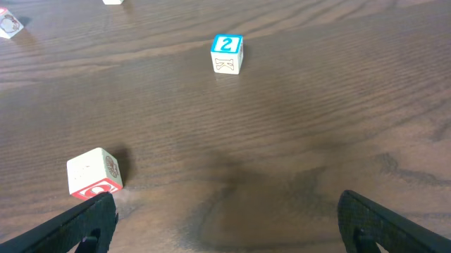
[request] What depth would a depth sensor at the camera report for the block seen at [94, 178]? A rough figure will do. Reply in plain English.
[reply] Close to 0.18 m.
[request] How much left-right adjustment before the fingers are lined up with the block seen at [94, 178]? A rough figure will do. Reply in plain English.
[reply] Best guess: 0.10 m to the left.
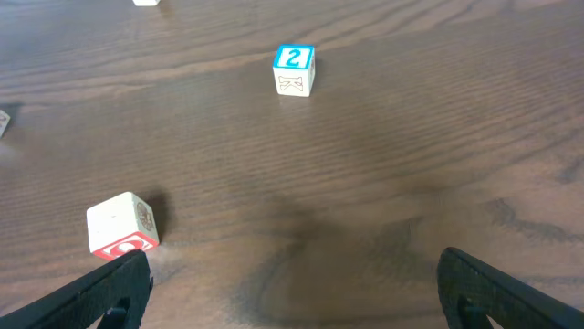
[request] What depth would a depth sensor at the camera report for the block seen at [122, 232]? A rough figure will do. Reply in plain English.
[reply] Close to 0.18 m.
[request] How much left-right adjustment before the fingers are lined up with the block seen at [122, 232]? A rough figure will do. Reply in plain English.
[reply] Best guess: 0.10 m to the left.
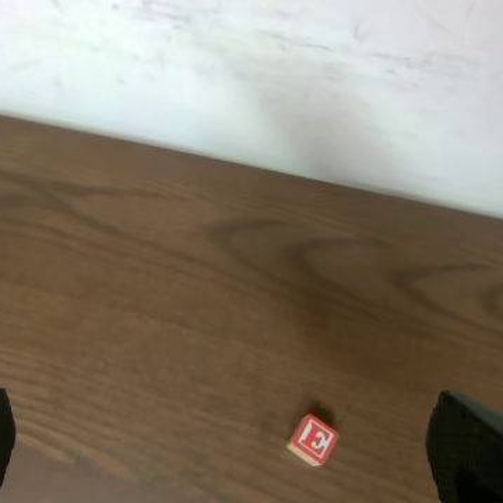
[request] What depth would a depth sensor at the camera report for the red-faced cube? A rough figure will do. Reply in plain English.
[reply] Close to 0.38 m.
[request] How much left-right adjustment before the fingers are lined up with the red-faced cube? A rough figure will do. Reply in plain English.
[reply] Best guess: 0.08 m to the right.
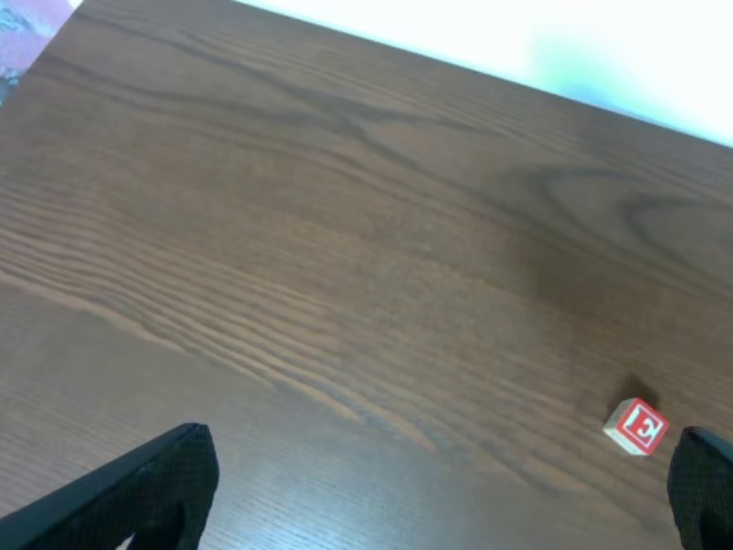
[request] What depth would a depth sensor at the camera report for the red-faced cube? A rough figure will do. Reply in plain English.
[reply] Close to 0.36 m.
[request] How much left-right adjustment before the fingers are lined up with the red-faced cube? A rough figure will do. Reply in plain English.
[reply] Best guess: 0.15 m to the right.
